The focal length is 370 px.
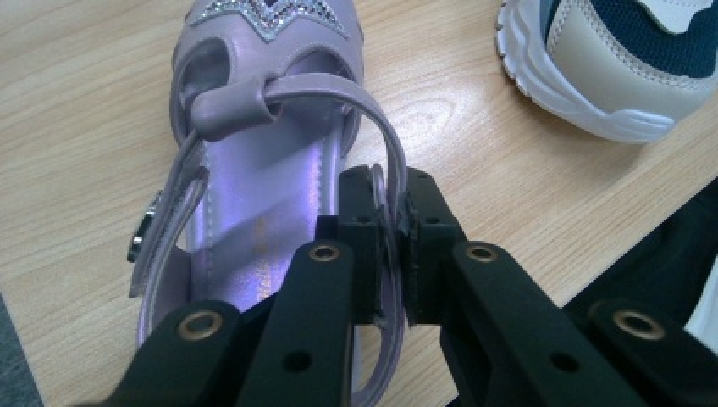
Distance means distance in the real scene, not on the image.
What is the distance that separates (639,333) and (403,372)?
8.8 centimetres

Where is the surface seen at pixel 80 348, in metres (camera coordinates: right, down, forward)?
(-0.088, 0.046, 0.116)

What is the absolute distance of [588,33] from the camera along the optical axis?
146mm

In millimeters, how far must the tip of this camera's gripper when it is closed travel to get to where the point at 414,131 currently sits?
65

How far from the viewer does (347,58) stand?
11.7cm

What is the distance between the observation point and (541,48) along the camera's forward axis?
0.162 m

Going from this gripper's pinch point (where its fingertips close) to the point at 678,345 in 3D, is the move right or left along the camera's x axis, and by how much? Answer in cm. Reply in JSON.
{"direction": "right", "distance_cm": 3.7}

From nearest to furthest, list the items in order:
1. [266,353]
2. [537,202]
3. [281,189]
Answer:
[266,353] → [281,189] → [537,202]

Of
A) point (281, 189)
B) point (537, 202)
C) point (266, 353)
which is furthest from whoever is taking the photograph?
point (537, 202)

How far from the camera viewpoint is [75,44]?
15.0cm

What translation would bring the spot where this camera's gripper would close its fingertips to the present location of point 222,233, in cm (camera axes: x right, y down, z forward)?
(-5.3, 0.7, 0.6)

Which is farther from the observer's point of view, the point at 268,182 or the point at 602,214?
the point at 602,214

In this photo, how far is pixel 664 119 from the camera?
0.144 m

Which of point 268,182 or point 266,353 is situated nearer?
point 266,353

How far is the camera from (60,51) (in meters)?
0.148

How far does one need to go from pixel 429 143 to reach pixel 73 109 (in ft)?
0.471

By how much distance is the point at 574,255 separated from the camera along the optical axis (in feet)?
0.519

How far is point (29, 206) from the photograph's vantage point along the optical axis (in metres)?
0.127

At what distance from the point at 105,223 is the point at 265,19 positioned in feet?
0.295

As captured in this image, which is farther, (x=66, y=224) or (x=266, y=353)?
(x=66, y=224)

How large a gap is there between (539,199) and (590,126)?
37 millimetres

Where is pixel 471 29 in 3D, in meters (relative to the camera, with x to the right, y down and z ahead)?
(0.059, -0.091, 0.192)

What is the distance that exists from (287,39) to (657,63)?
13.9cm

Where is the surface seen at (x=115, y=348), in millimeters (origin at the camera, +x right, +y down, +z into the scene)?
(-78, 46, 117)

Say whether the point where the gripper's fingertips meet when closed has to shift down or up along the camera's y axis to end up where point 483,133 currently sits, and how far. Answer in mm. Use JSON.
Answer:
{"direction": "up", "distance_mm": 35}

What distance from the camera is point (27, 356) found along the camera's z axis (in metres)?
0.113

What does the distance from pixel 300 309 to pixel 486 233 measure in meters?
0.113
